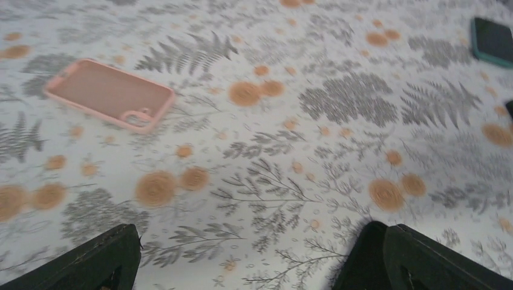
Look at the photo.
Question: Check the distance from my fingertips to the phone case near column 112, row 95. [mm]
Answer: Around 323 mm to the phone case near column 112, row 95.

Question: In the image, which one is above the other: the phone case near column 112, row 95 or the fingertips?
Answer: In the image, the phone case near column 112, row 95 is above the fingertips.

